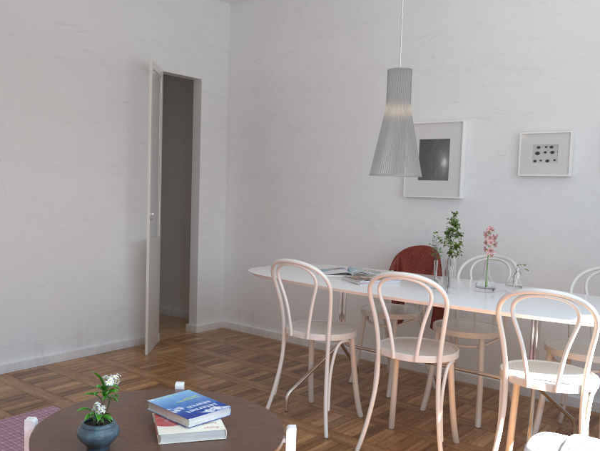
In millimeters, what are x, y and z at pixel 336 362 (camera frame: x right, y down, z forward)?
(273, 1025, 4754)

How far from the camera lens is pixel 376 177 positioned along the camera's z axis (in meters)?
4.78

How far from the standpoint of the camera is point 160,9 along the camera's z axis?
5.03m

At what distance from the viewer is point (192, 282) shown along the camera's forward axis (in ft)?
18.2

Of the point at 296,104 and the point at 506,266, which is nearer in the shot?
the point at 506,266

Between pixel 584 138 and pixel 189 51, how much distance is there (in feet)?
10.3

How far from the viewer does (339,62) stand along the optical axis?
16.2 ft

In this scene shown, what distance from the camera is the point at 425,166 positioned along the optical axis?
4.48m

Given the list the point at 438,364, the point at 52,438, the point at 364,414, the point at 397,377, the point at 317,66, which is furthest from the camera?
the point at 317,66

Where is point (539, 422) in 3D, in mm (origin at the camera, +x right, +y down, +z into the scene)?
(1254, 1032, 3346)

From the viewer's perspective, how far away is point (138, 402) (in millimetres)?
1746

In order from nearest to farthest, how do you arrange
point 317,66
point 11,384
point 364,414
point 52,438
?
1. point 52,438
2. point 364,414
3. point 11,384
4. point 317,66

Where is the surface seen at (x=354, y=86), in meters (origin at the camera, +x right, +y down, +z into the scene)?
(0.42, -1.06, 4.87)

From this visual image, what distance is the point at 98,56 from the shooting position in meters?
4.60

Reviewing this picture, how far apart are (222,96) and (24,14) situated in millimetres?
1891

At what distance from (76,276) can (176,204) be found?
5.73 ft

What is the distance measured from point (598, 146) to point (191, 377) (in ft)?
9.66

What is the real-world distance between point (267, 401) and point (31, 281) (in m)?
1.84

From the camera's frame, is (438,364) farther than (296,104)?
No

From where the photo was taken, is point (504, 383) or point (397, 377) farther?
point (397, 377)

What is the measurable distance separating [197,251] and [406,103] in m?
2.66

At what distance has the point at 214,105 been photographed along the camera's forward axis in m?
5.56

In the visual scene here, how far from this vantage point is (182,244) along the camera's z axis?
6111mm
